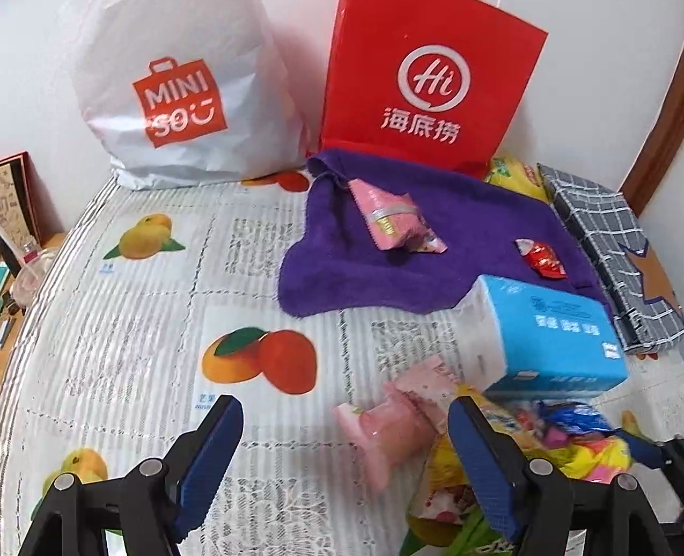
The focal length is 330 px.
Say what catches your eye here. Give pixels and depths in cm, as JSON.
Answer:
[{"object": "red candy", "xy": [542, 258], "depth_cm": 34.3}, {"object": "purple towel", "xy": [459, 241], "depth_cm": 35.7}, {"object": "pink packet", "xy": [383, 423], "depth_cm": 17.2}]

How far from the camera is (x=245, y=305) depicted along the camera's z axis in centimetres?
25.4

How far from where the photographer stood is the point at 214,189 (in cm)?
35.6

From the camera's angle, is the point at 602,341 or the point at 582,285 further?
the point at 582,285

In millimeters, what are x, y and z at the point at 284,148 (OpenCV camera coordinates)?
(-68, -157, 372)

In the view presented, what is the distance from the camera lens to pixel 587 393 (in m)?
0.224

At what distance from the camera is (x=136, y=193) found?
337 mm

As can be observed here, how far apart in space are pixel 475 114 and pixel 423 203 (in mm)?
136

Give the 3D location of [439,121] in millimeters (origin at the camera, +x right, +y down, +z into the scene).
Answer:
(117, -195, 360)

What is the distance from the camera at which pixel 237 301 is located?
0.838 feet

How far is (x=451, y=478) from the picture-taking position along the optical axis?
149mm

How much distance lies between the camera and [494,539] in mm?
124

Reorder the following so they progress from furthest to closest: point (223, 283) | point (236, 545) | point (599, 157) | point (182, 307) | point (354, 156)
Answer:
point (599, 157) → point (354, 156) → point (223, 283) → point (182, 307) → point (236, 545)

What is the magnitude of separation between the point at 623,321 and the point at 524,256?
167mm

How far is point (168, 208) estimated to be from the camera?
0.321m

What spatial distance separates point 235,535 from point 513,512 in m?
0.162

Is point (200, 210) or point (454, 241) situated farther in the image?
point (454, 241)

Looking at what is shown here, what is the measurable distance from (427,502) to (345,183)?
0.308 meters
